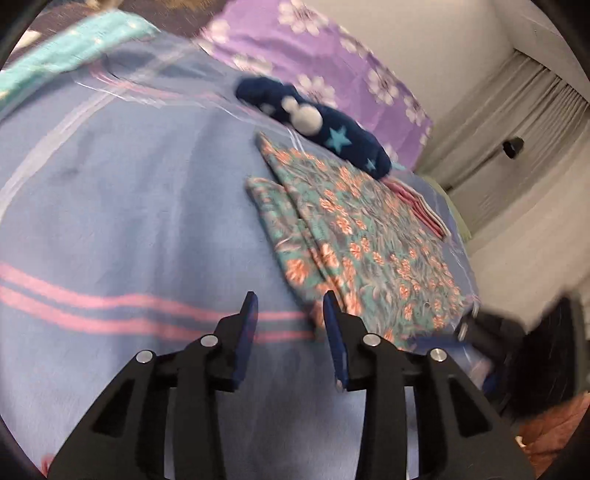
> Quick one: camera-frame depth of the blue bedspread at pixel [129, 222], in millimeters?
122
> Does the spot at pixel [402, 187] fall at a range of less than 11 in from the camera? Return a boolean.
False
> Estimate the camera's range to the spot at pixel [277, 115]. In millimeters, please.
406
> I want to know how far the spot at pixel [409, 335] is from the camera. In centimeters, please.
20.7
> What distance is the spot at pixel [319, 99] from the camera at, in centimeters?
91.1
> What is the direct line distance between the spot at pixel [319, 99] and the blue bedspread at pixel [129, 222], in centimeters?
104.7
